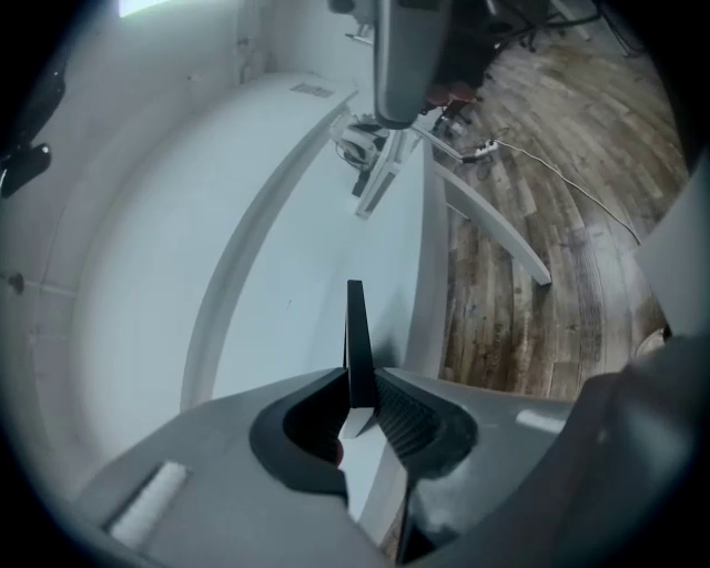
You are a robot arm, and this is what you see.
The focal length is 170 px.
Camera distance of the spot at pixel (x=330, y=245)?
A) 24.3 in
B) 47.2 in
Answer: B
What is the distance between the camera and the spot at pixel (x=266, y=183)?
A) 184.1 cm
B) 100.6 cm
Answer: B
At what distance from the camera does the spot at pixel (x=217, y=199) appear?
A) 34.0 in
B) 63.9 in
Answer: A
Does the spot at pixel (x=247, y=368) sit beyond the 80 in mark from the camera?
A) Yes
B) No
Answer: B
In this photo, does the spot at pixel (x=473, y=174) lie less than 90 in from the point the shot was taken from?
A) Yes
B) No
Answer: A
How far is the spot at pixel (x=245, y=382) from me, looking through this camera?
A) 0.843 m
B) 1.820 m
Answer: A
